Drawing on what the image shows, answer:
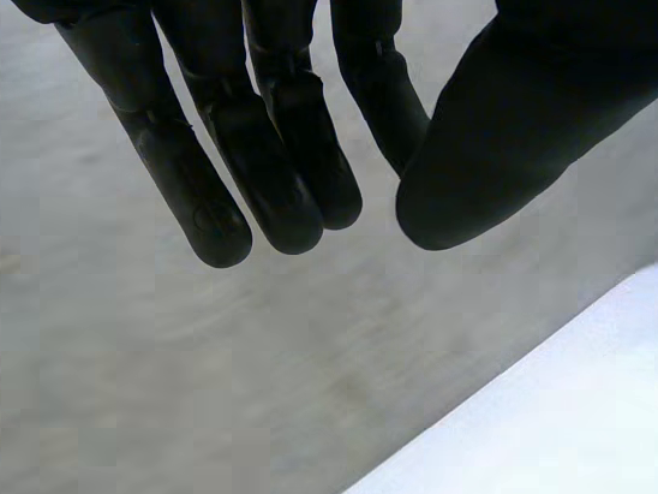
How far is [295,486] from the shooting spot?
556 mm

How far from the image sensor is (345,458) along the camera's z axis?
584mm

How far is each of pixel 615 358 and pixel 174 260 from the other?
54.3 cm

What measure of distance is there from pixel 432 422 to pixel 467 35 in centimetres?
63.3

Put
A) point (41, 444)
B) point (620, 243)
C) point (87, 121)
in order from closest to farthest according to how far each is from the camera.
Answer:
point (41, 444)
point (87, 121)
point (620, 243)

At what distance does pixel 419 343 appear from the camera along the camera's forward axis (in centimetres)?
65.4

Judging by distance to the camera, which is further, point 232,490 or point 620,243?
point 620,243

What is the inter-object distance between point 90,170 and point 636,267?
90.4 cm

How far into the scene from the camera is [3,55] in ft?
1.763

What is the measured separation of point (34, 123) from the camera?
1.754 feet

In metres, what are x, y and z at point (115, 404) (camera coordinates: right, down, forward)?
(-0.228, 0.169, 0.507)

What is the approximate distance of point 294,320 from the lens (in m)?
0.596

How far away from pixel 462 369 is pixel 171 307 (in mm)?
409

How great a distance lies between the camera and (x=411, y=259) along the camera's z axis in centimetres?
67.5

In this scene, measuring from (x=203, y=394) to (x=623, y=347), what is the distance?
1.691 feet

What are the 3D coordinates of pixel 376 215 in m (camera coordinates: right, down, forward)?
(0.068, -0.044, 0.669)

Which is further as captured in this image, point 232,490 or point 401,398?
point 401,398

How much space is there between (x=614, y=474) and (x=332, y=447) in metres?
0.320

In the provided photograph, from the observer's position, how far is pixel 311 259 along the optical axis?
62.0cm

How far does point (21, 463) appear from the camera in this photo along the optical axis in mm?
468

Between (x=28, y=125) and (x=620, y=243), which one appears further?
(x=620, y=243)

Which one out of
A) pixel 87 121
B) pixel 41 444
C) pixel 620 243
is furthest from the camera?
pixel 620 243

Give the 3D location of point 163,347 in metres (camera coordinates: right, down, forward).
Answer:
(-0.185, 0.114, 0.535)
